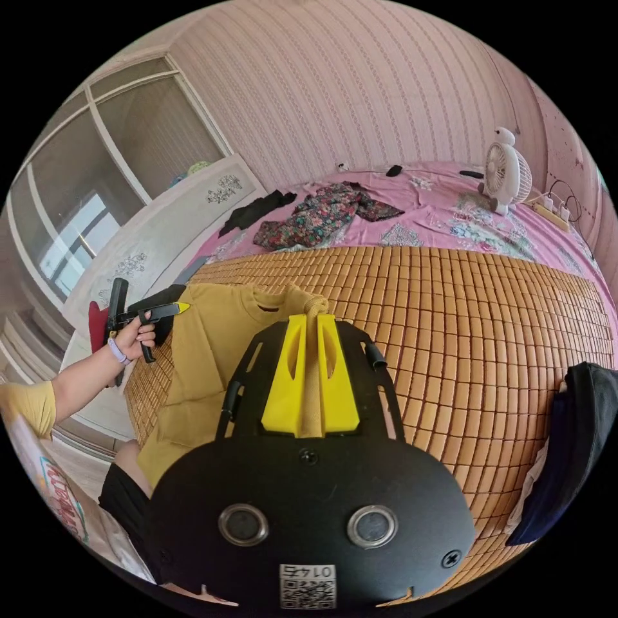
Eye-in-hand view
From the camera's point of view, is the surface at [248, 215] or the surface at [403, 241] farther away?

the surface at [248, 215]

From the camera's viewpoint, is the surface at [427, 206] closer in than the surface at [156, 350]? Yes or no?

yes

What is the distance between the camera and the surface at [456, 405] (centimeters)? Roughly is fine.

19 cm

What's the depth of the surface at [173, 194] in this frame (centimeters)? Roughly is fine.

91 cm

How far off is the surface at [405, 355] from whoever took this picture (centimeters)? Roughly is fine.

27 cm

